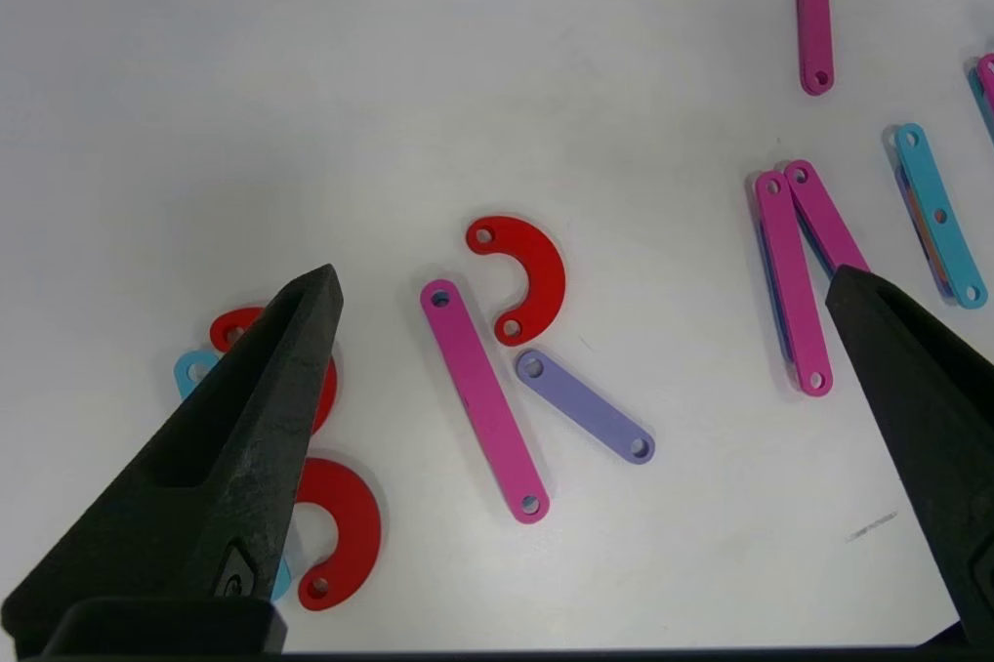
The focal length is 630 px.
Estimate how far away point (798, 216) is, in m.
0.369
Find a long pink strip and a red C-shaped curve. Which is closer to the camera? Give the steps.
Long pink strip: pixel (778, 221), depth ≈ 35.8 cm
Red C-shaped curve: pixel (332, 486), depth ≈ 30.2 cm
Comparison: 30.2 < 35.8
Closer to the camera: red C-shaped curve
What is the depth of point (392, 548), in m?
0.309
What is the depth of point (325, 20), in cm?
33.1
